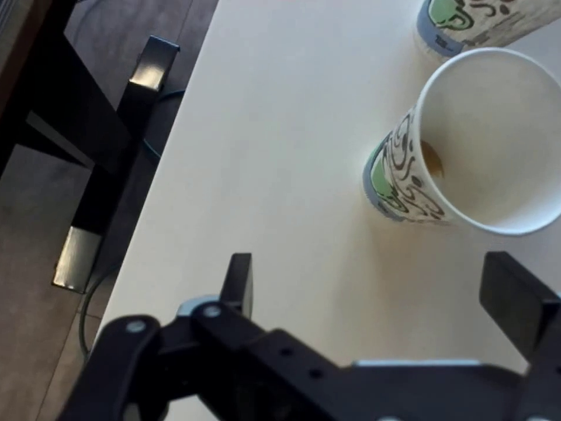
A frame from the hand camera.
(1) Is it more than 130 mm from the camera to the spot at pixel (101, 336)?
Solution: nope
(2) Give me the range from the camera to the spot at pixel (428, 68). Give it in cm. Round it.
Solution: 32 cm
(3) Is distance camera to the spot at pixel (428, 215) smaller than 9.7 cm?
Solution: nope
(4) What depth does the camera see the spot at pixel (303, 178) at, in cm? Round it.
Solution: 30 cm
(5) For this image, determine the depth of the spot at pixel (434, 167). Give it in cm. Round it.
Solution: 30 cm
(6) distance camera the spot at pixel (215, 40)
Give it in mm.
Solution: 299 mm
